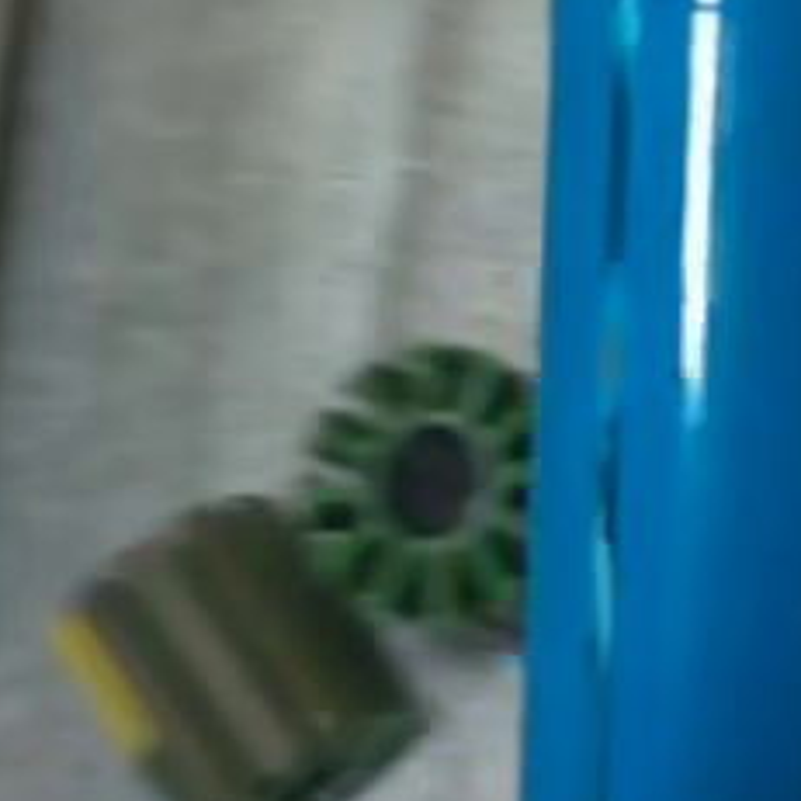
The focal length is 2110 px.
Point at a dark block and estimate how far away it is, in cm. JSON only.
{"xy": [237, 688], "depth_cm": 28.8}
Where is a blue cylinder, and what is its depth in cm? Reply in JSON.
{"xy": [705, 577], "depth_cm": 8.2}
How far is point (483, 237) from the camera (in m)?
0.32
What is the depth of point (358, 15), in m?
0.33
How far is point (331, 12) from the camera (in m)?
0.34
